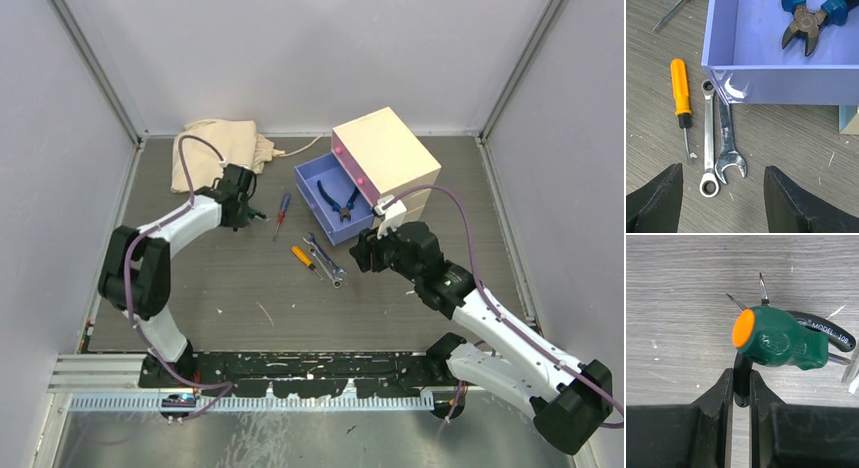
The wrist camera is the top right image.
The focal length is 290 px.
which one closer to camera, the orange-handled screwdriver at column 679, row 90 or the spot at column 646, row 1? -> the orange-handled screwdriver at column 679, row 90
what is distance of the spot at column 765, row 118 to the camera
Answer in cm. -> approximately 33.0 cm
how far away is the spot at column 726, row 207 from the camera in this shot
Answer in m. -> approximately 0.306 m
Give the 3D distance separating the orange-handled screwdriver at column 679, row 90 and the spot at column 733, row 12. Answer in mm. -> approximately 120 mm
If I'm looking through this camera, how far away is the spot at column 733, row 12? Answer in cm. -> approximately 25.6 cm
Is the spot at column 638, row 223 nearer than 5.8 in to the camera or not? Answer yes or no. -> yes
